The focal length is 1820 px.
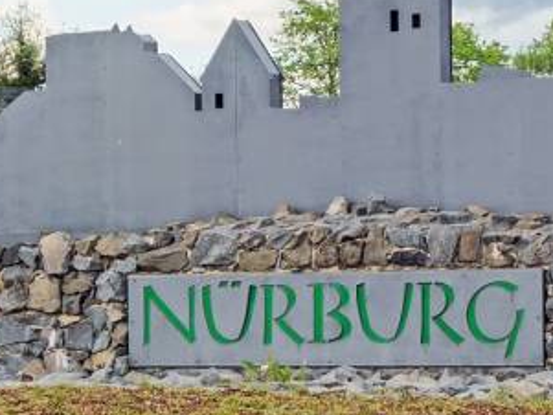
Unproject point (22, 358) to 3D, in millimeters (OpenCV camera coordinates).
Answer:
(-2418, 1454, 17596)

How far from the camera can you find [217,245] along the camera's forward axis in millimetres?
16937

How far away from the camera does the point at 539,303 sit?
15.7m

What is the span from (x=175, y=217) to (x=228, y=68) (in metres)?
1.53

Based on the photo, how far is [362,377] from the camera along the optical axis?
1603 centimetres

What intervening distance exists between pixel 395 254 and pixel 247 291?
1.44 m

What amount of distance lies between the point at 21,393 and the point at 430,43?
4913 millimetres

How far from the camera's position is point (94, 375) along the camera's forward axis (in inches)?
663

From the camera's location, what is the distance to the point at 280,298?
16516 millimetres

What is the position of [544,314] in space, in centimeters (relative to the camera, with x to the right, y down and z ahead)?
(233, 93, 1573)

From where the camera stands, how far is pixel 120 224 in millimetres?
17968

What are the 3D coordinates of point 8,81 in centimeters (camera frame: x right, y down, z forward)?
(-1039, -487, 7210)

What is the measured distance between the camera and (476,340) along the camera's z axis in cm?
1591

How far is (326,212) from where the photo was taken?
17.0m

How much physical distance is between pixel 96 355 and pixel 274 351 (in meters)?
1.81

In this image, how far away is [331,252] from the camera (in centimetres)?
1642
